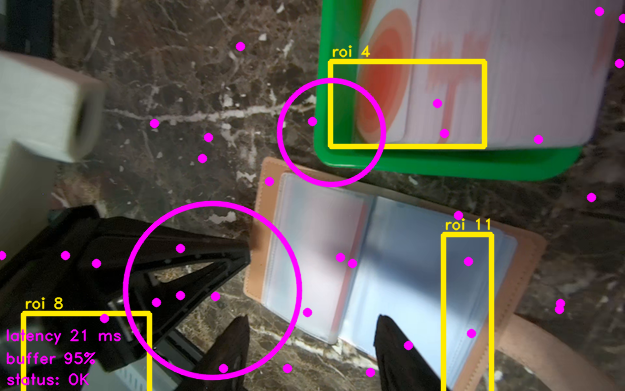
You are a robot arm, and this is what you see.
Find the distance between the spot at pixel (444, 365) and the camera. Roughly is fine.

roughly 0.13 meters

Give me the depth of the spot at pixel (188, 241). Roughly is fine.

roughly 0.13 meters

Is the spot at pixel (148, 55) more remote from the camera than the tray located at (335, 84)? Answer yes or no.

yes

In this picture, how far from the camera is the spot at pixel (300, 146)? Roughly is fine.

roughly 0.16 meters

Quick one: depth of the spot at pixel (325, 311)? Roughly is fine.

roughly 0.15 meters

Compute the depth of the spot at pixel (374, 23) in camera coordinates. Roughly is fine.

roughly 0.11 meters

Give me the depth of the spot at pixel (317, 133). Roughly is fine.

roughly 0.11 meters

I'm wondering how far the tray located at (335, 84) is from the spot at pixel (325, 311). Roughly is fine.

roughly 0.13 meters

